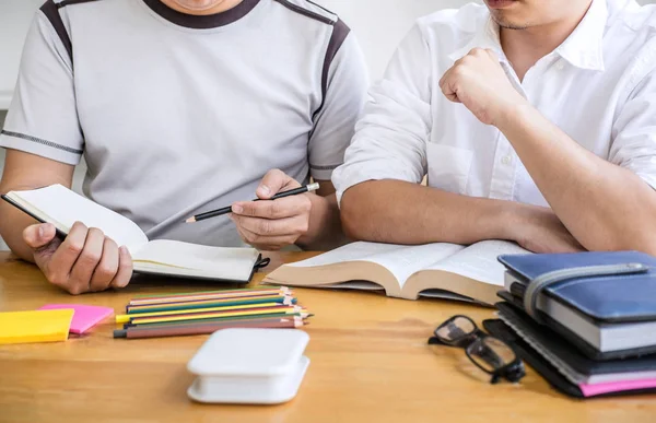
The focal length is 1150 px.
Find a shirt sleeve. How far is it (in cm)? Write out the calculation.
Pixel: (394, 122)
Opposite edges: (339, 199), (420, 28)
Size in pixels = sqrt((420 - 339)**2 + (199 - 28)**2) = 189 px
Physical size ~ 24.6 cm
Depth = focal length * physical size / size in pixels = 1150 * 24.6 / 189 = 149.7 cm
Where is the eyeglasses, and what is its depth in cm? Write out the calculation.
Pixel: (480, 349)
Opposite edges: (440, 325), (524, 375)
Size in pixels = sqrt((524 - 440)**2 + (375 - 325)**2) = 98 px
Physical size ~ 8.7 cm
Depth = focal length * physical size / size in pixels = 1150 * 8.7 / 98 = 102.1 cm
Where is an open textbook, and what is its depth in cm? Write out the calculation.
Pixel: (406, 269)
Opposite edges: (266, 278), (528, 251)
Size in pixels = sqrt((528 - 266)**2 + (278 - 251)**2) = 263 px
Physical size ~ 27.8 cm
Depth = focal length * physical size / size in pixels = 1150 * 27.8 / 263 = 121.6 cm
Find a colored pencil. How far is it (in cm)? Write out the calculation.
Pixel: (208, 327)
Opposite edges: (114, 333), (306, 322)
Size in pixels = sqrt((306 - 114)**2 + (333 - 322)**2) = 192 px
Physical size ~ 18.0 cm
Depth = focal length * physical size / size in pixels = 1150 * 18.0 / 192 = 107.8 cm
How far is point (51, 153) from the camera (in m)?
1.537
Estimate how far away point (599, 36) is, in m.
1.408
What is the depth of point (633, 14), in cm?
142.5
